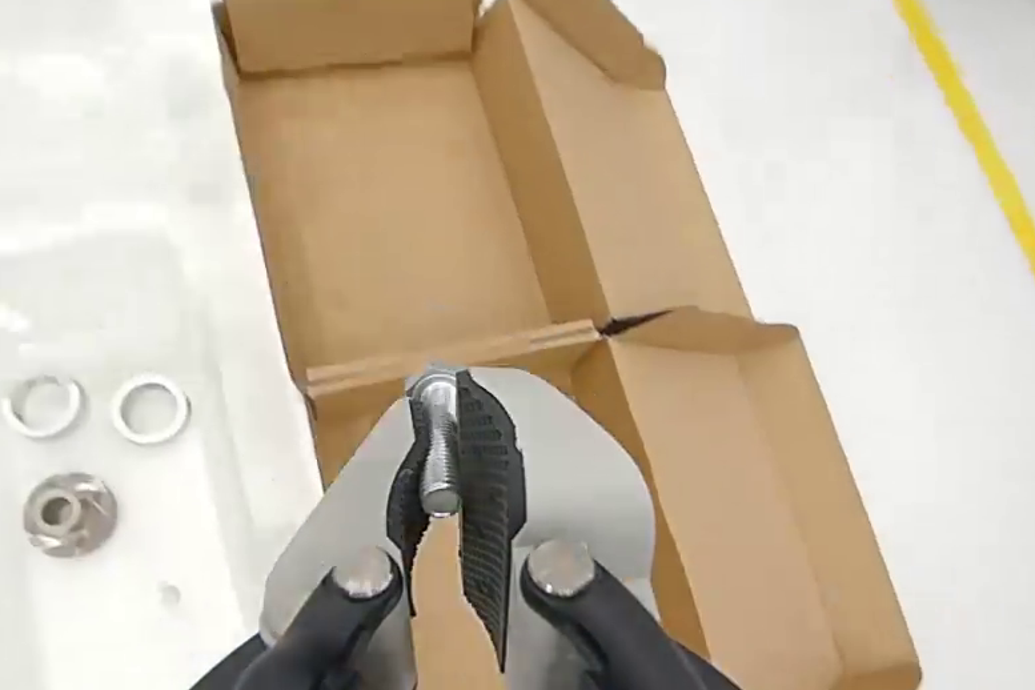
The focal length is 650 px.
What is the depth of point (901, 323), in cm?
149.0
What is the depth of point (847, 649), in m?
0.549
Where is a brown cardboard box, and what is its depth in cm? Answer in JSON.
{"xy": [468, 187], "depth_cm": 54.4}
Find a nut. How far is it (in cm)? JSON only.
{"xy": [65, 513], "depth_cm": 41.7}
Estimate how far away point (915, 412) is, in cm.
143.6
